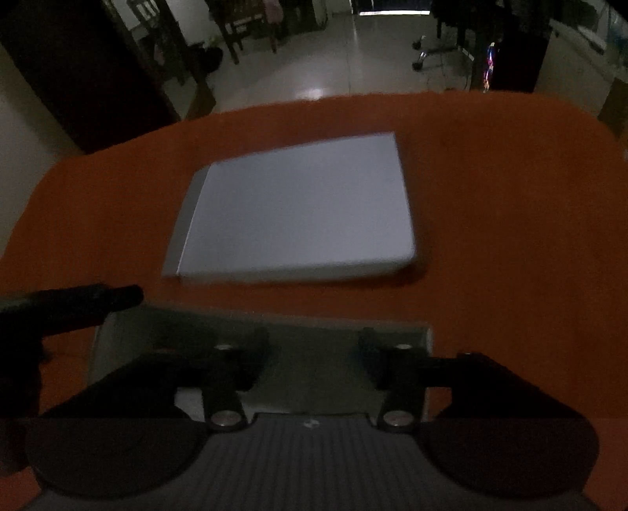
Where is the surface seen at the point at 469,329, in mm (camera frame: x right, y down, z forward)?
(186, 79, 312)

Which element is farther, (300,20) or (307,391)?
(300,20)

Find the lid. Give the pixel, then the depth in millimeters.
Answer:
(298, 212), 421 millimeters

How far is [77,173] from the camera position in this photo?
2.326ft

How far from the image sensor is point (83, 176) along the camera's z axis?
2.236ft

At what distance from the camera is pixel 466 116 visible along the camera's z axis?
45.7 centimetres

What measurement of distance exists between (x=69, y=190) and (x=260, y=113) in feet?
2.26

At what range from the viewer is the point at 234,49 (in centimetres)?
176.5

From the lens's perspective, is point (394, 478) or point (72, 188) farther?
point (72, 188)

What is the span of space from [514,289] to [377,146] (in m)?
0.30

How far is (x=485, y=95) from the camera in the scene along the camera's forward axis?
47.4cm

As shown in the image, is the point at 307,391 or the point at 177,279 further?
the point at 177,279

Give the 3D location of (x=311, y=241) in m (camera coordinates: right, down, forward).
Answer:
(-0.004, -0.029, 0.390)

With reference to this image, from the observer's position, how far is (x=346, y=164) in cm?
44.2

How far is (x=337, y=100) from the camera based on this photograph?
21.23 inches

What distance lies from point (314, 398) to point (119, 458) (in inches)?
11.94

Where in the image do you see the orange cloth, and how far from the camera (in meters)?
(510, 196), 0.372 meters

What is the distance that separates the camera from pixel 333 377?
12.51 inches

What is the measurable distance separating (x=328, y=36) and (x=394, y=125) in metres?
1.96
